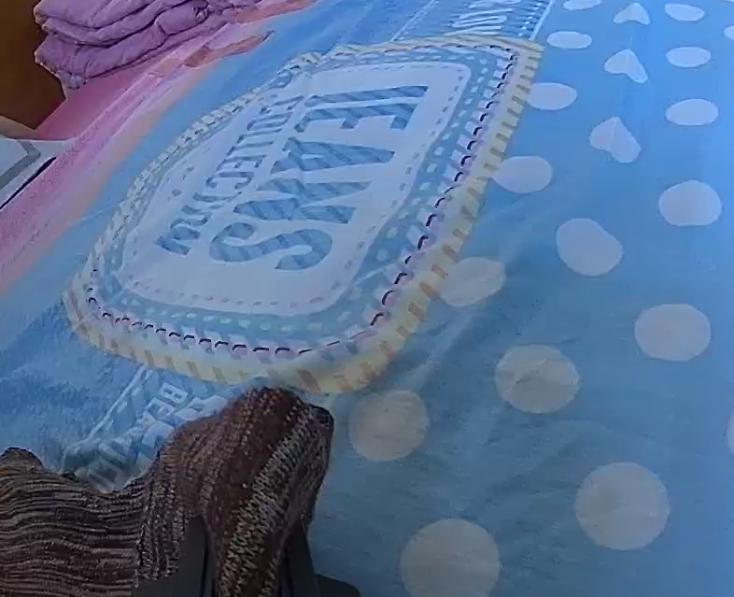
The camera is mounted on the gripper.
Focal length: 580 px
Input: What is the Euclidean distance between the surface at (543, 44) and the surface at (546, 331) in cm? No need to be exact. Don't use digits.
Output: twenty-four centimetres
Input: What is the Euclidean distance between the surface at (355, 70) and the surface at (600, 388) in cm? No need to be exact. Don't use digits.
Output: thirty-two centimetres
Input: What is the Euclidean distance between the surface at (566, 300) and the surface at (707, 292) in cm? No need to be exact. Don't use digits.
Output: six centimetres
